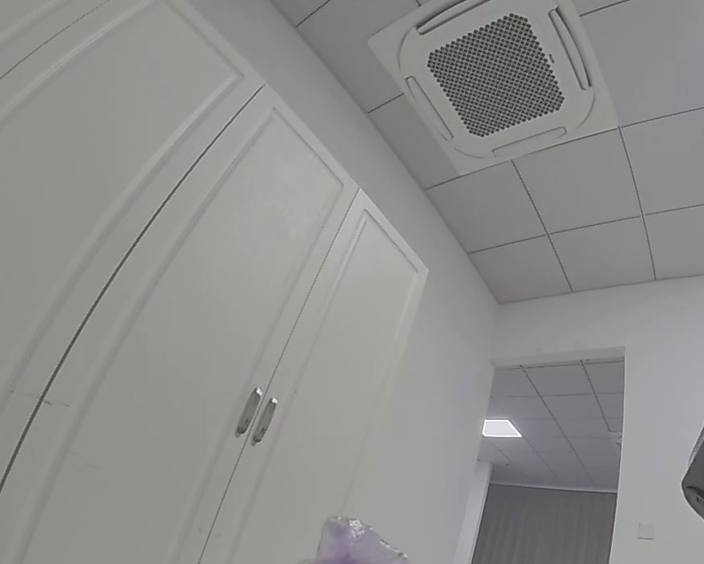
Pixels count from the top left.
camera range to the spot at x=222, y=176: 930 mm
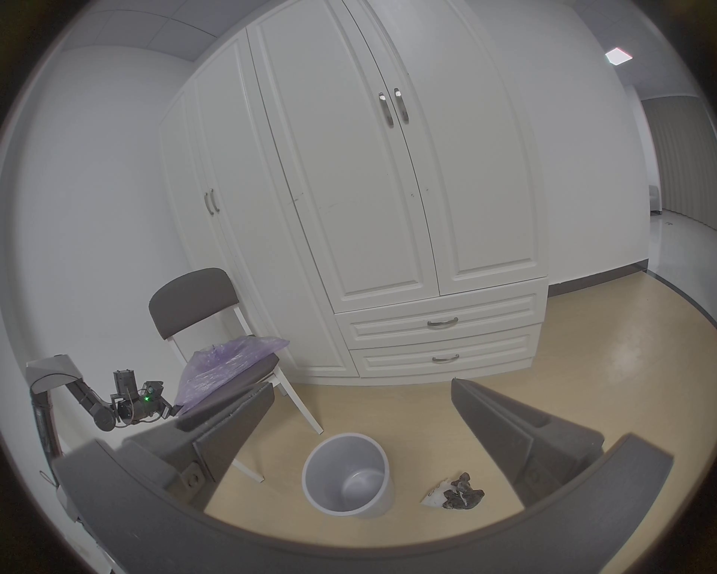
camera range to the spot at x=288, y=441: 693 mm
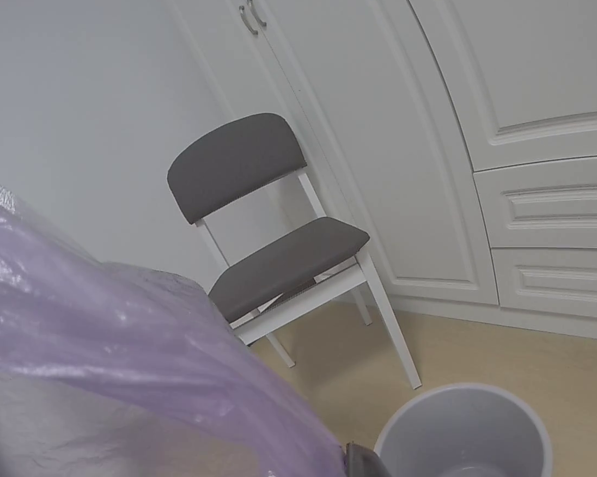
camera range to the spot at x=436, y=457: 352 mm
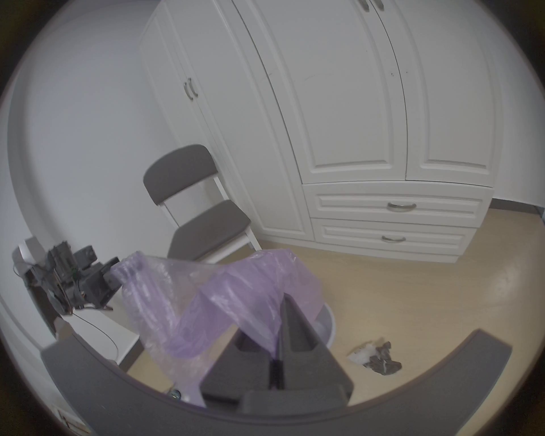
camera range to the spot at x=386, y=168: 402 mm
